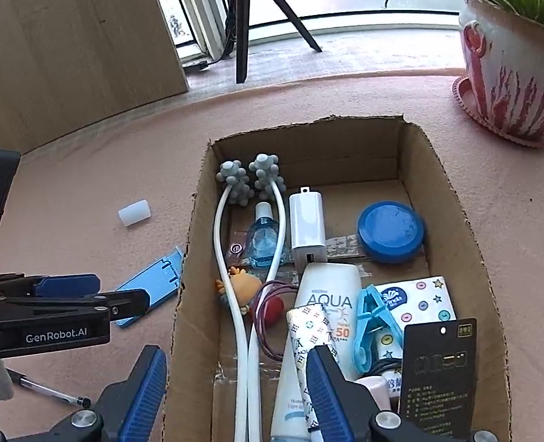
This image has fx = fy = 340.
Q: how far is it the spot at pixel 264,42 to the black tripod at 244,19
(Unit: cm)
A: ~14 centimeters
Q: What is the distance between the camera and the wooden board at 34,41 in cm?
A: ~38 centimeters
Q: In the actual world, the wooden board at 34,41 is how far from the spot at pixel 456,92 in cm?
A: ~59 centimeters
Q: i need the depth for the black tripod at 244,19
(Unit: cm)
A: ~42 centimeters
